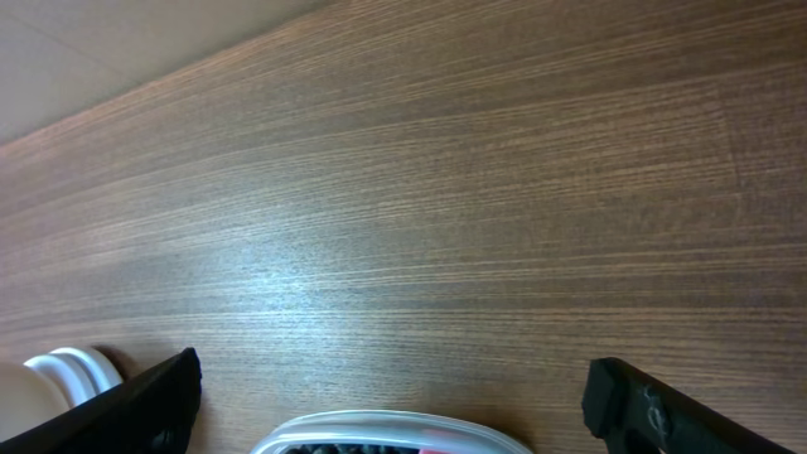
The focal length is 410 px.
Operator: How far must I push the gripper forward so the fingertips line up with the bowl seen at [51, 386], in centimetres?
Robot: 16.4 centimetres
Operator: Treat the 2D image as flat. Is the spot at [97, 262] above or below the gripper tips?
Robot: above
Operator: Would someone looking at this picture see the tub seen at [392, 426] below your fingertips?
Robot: yes
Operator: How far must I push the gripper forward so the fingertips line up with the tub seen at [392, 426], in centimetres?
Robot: 5.4 centimetres
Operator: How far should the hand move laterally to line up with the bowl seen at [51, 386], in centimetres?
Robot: 27.6 centimetres to the left
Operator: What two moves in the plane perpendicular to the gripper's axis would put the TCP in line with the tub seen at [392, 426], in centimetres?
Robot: 0.3 centimetres to the left, 8.3 centimetres down
